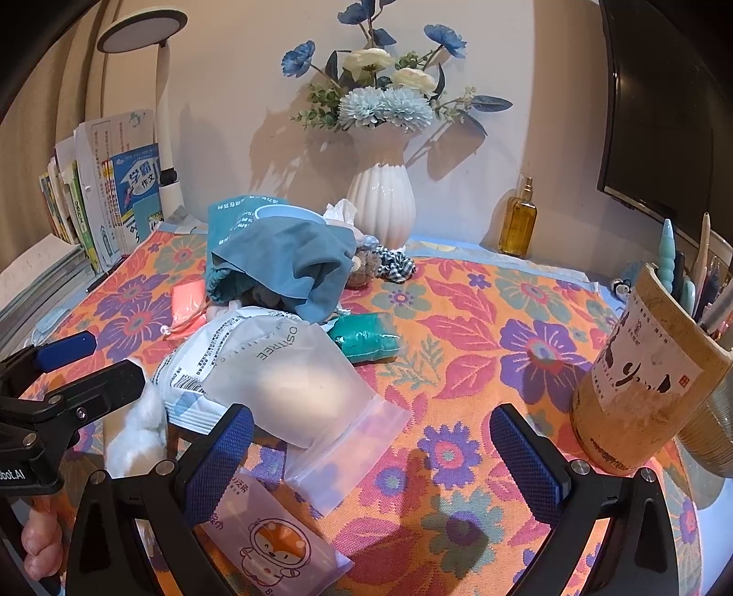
Estimate the distance from the camera to point (282, 357).
A: 256 mm
B: 123 mm
C: 1102 mm
D: 531 mm
Answer: B
Please report how much more distance separates the camera from point (445, 237) than from point (286, 305).
A: 418 mm
B: 251 mm
Answer: B
How far back from the lens is point (237, 333)?
A: 145 mm
B: 222 mm
C: 95 mm
Answer: A
How far from the camera would you say point (513, 443) is?
A: 84 mm
B: 59 mm
Answer: A
